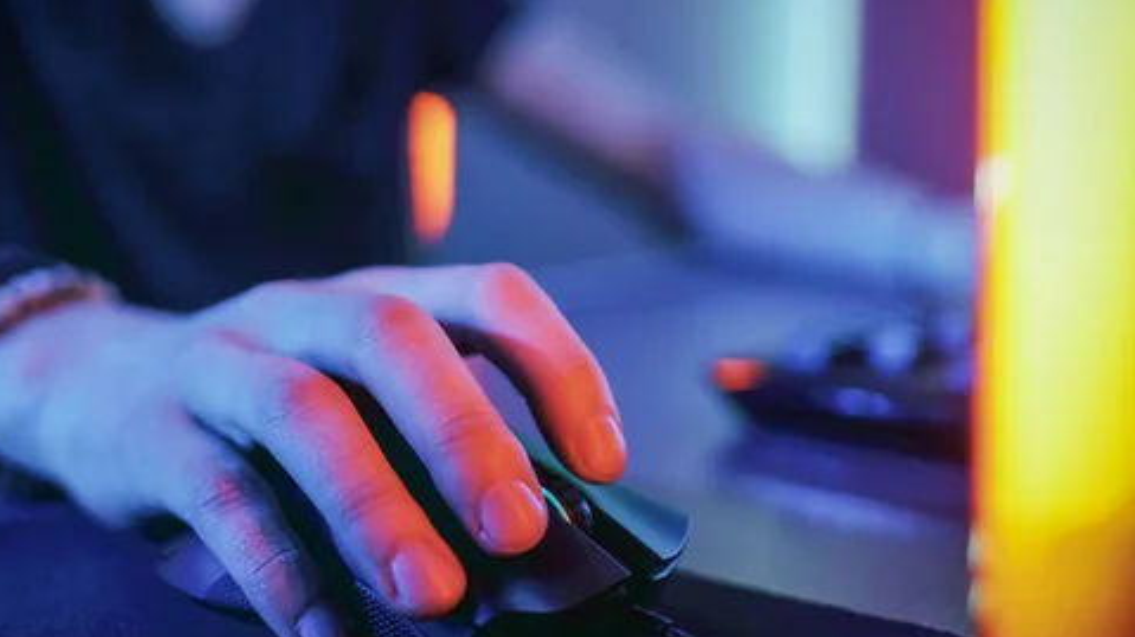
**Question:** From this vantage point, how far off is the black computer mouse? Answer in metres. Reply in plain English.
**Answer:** 0.477 m from the camera.

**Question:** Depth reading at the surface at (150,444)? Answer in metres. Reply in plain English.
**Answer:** That's 0.532 m.

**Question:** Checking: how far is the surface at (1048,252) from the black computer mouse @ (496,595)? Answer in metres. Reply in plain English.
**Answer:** About 0.126 m apart.

